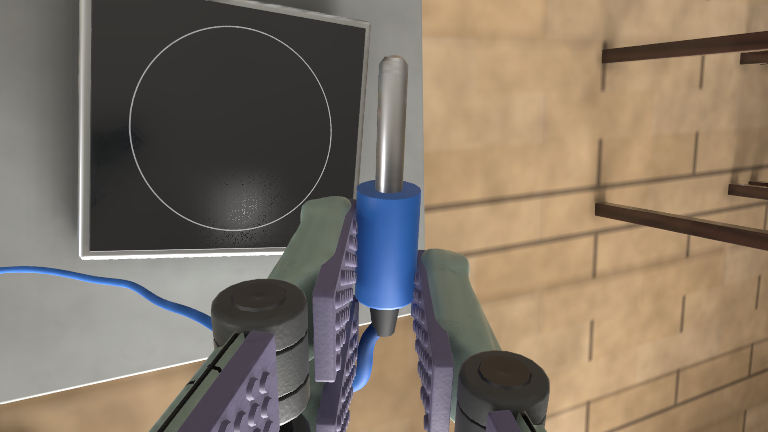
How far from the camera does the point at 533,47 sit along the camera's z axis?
1724 mm

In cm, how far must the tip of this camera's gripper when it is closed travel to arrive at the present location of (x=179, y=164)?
38.5

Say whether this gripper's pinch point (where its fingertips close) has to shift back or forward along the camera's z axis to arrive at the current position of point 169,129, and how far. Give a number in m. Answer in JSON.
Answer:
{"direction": "forward", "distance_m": 0.333}

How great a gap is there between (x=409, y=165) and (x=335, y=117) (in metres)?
0.16

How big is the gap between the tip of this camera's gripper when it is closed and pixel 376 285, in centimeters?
0.8

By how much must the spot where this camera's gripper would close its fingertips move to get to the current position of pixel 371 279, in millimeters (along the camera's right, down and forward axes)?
(-3, -8, 3)

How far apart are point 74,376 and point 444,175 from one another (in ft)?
4.05

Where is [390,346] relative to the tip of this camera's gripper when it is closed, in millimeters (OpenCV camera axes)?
(19, 353, 1529)

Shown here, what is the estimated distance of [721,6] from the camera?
82.18 inches

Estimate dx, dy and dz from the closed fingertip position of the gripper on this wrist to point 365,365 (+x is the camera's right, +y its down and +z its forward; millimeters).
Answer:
(-5, 15, 16)

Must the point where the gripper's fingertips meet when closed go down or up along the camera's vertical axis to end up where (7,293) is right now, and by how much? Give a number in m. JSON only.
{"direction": "down", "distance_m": 0.045}

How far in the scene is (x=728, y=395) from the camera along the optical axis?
8.283 ft

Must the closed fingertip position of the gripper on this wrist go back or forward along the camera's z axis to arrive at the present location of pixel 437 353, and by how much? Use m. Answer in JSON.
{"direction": "back", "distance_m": 0.029}

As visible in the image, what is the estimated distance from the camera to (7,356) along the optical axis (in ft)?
1.67

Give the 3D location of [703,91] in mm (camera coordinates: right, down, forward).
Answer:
(1173, -457, 2117)

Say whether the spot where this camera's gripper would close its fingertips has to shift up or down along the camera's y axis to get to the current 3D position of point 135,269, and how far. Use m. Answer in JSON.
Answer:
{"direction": "down", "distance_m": 0.028}

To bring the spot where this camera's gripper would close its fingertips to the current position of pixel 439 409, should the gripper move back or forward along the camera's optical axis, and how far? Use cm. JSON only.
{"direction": "back", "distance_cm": 2.8}

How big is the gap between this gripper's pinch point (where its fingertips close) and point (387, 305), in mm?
5

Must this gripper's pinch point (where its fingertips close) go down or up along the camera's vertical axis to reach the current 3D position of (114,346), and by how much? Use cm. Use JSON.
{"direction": "down", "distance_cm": 10.2}

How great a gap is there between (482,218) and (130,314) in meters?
1.31
